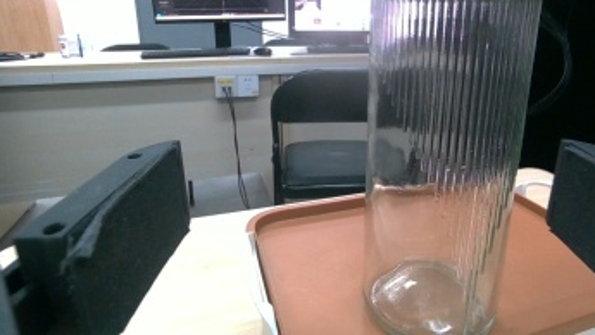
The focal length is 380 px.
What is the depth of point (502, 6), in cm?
14.9
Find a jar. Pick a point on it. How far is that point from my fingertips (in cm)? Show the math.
Where the fingertips would meet: pixel (361, 152), depth ≈ 11.4 cm
Jar: pixel (452, 154), depth ≈ 16.6 cm
Ahead = object depth - fingertip depth = 16.6 - 11.4 = 5.2 cm
Right of the fingertips ≈ 4.5 cm
Down from the fingertips ≈ 0.4 cm
Total distance = √(ahead² + right² + down²) = √(5.2² + 4.5² + 0.4²) = 6.9 cm
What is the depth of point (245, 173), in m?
1.572
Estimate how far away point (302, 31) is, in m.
1.798
